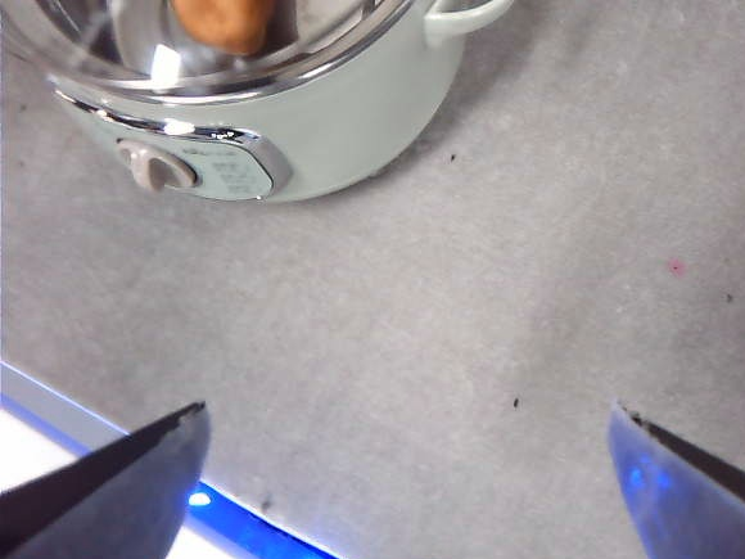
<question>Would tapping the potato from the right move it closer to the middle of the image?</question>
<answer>no</answer>
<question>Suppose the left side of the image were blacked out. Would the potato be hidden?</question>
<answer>yes</answer>
